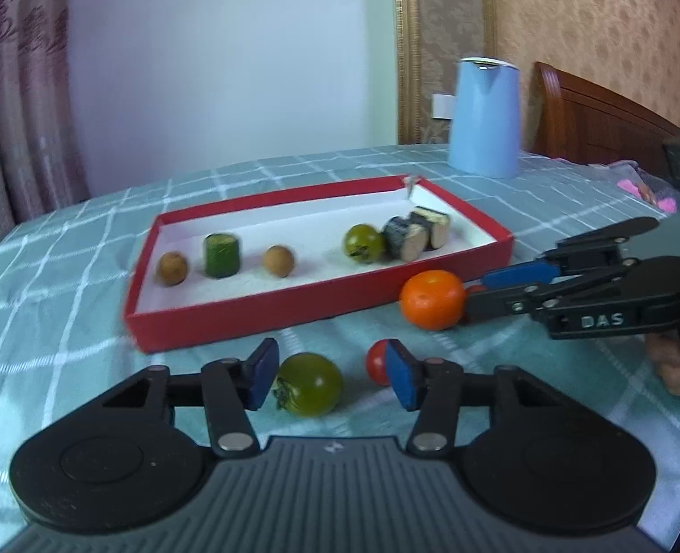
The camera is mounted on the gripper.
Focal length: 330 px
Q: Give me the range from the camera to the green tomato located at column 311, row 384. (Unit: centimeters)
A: 14.8cm
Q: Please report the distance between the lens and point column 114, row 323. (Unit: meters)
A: 0.213m
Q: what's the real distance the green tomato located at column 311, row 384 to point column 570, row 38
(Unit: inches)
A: 67.4in
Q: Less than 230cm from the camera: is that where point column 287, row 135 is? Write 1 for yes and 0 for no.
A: 1
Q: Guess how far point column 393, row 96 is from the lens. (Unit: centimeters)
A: 99.2cm
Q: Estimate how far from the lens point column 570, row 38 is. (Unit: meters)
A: 0.916m
